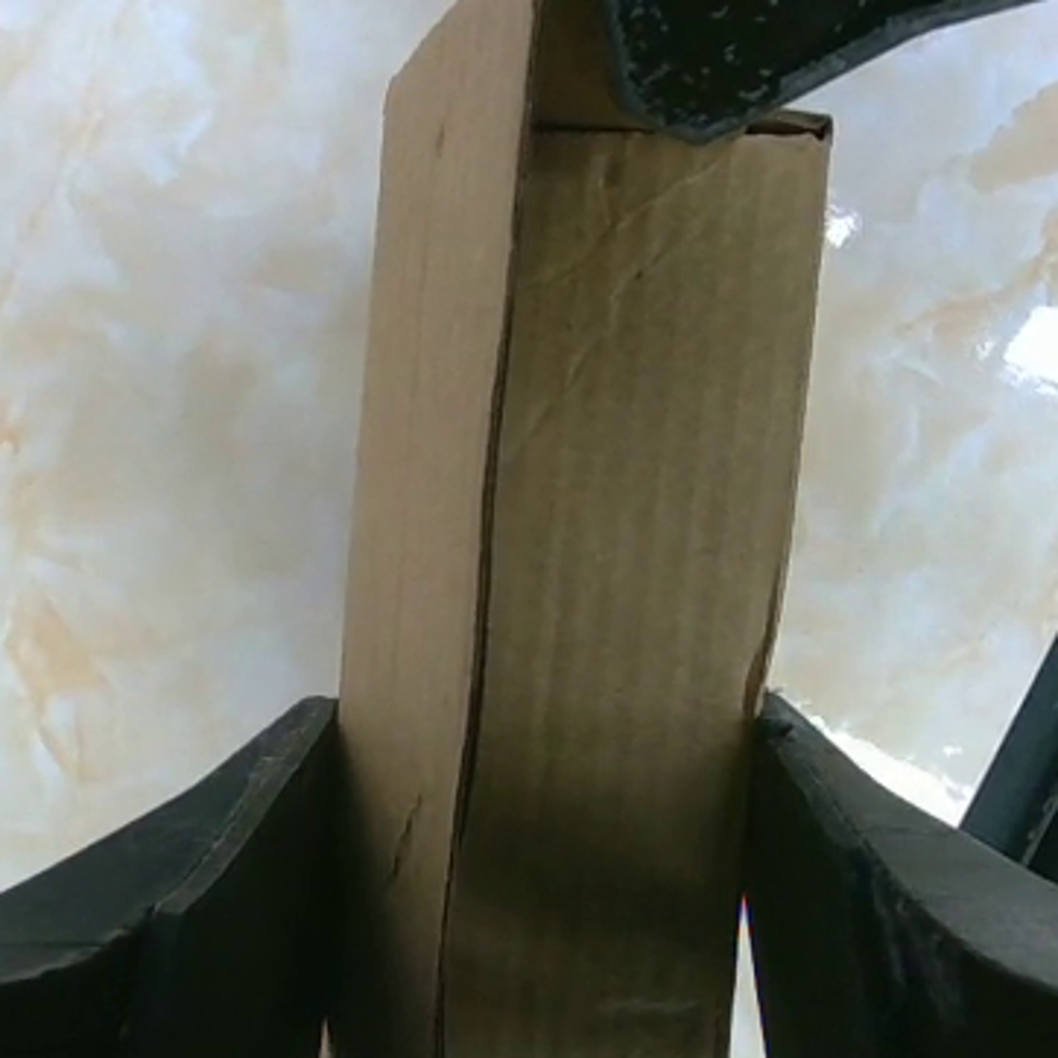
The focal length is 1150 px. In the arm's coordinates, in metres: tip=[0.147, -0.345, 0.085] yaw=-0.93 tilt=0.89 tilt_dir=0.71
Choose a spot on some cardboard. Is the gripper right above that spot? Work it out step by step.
Cardboard: pixel (594, 284)
Going straight down, the gripper lands at: (542, 724)
Error right in the image ≈ 0.009 m
Error up in the image ≈ 0.049 m
Image right, in the arm's axes = (cos(yaw), sin(yaw)) = (cos(-0.93), sin(-0.93)) = (0.598, -0.802)
Image up, in the arm's axes = (-sin(yaw), cos(yaw)) = (0.802, 0.598)
Move = error right × image right + error up × image up = 0.009 × (0.598, -0.802) + 0.049 × (0.802, 0.598) = (0.045, 0.022) m
Goal = tip + move = (0.147, -0.345) + (0.045, 0.022) = (0.192, -0.323) m
Distance to move = √(0.045² + 0.022²) = 0.050 m
Lined up (within 0.02 m)? 0.050 ≥ 0.02, so no
